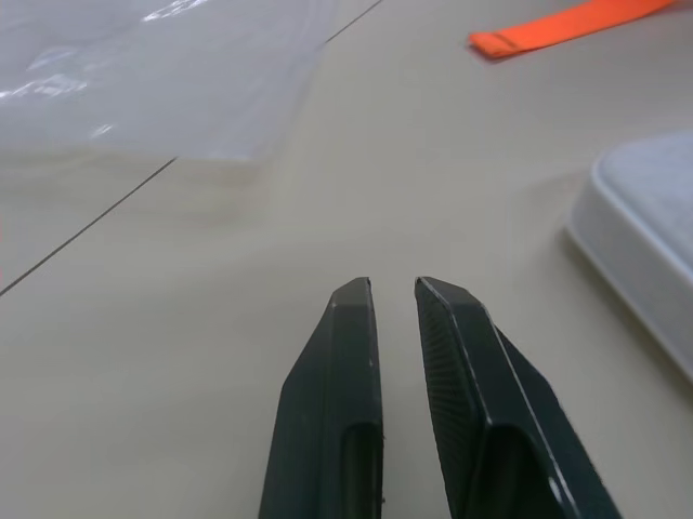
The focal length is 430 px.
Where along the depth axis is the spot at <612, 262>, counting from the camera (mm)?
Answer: 122mm.
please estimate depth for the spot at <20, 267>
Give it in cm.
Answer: 15.2cm.
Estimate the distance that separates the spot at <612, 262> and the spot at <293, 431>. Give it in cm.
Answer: 10.7cm.
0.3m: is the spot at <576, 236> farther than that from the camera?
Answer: No.
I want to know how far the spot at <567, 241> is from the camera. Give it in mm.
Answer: 141mm.
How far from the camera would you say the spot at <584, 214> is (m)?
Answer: 0.129m.
